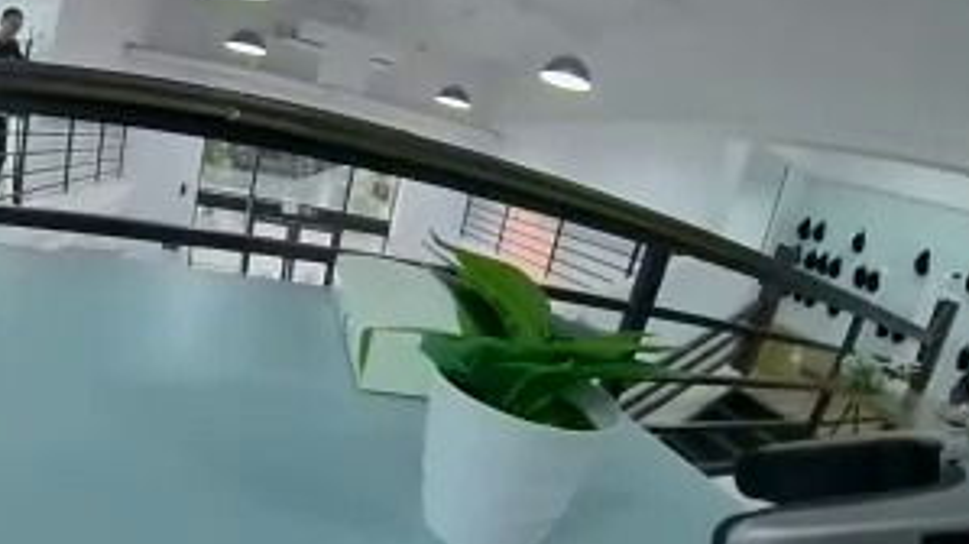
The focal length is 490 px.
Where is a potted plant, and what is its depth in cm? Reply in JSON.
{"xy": [487, 471], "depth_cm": 22.9}
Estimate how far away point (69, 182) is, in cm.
449.5
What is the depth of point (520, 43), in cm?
587.4
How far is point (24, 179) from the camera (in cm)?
344.1
